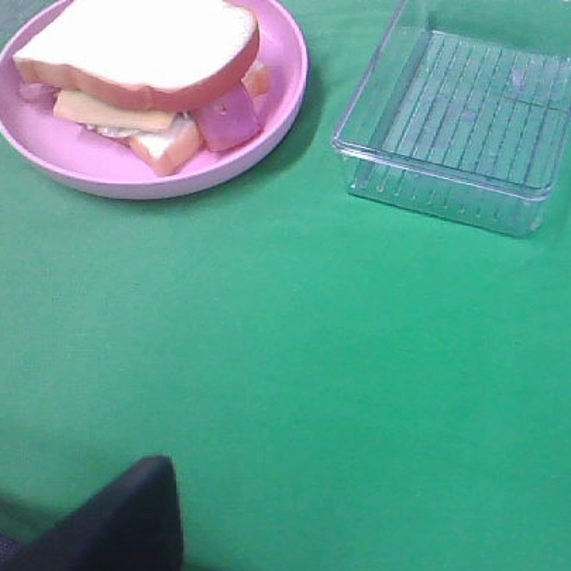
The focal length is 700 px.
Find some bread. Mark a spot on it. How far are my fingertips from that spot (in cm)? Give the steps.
Where the fingertips would meet: pixel (380, 496), depth ≈ 12.0 cm
Bread: pixel (143, 55), depth ≈ 44.0 cm
Forward = object depth - fingertip depth = 44.0 - 12.0 = 32.0 cm
Right of the fingertips ≈ -14.6 cm
Down from the fingertips ≈ -19.1 cm
Straight-line distance = sqrt(forward^2 + right^2 + down^2) = sqrt(32.0^2 + (-14.6)^2 + (-19.1)^2) = 40.0 cm
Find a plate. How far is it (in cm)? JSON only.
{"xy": [71, 154], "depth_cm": 45.8}
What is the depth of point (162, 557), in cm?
11.0
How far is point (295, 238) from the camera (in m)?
0.436
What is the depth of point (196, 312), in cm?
40.8
